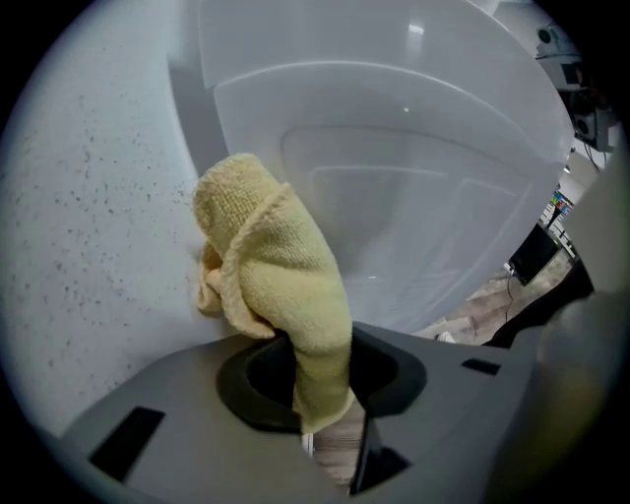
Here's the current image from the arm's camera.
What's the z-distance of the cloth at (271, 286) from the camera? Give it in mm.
65
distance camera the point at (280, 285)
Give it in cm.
6.6
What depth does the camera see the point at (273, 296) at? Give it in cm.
6.5
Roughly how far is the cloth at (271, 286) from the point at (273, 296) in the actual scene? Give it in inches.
0.2
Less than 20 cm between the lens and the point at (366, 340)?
yes
